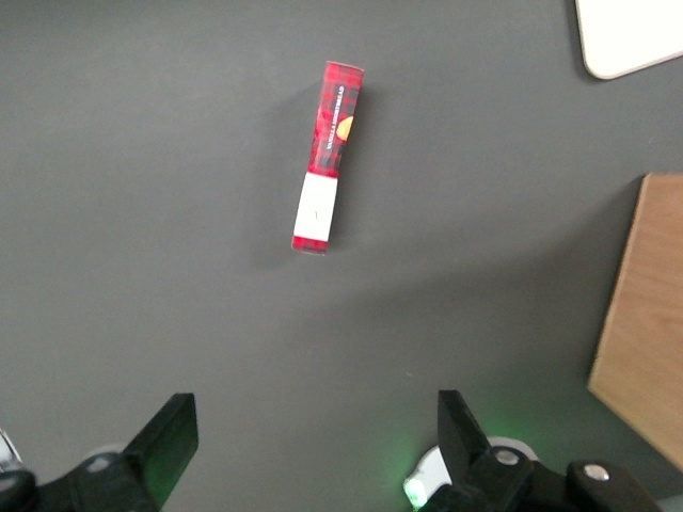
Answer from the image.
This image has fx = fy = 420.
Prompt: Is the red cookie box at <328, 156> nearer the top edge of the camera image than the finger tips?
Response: Yes.

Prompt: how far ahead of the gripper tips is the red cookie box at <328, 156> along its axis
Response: 31.9 cm.

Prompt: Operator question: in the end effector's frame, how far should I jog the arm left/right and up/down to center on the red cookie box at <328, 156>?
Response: 0.4 cm to the left and 11.8 cm up.

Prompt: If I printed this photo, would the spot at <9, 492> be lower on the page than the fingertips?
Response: Yes.

